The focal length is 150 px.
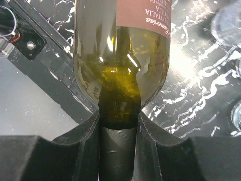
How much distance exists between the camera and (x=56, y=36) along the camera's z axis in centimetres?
36.2

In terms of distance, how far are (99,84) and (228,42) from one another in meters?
0.33

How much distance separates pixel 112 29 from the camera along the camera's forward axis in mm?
88

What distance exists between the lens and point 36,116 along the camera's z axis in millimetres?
424

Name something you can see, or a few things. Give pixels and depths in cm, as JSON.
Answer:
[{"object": "bottle", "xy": [120, 56], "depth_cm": 9.0}]

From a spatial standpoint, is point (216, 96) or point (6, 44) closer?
point (216, 96)

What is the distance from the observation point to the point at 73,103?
1.312 ft

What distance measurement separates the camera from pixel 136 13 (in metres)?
0.09

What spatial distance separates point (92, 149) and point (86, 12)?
85 millimetres

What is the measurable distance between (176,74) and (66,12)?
0.980 feet

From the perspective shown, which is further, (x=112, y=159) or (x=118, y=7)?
(x=112, y=159)

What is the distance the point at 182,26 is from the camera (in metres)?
0.32

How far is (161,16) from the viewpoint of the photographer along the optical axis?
0.10m

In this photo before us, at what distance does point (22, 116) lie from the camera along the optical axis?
43.0cm

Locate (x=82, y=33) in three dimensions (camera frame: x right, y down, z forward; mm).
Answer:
(-25, -38, 97)

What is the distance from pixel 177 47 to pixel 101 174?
31.2 cm

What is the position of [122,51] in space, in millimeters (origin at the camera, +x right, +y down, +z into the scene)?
(1, -24, 90)

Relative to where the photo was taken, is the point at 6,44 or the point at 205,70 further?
the point at 6,44
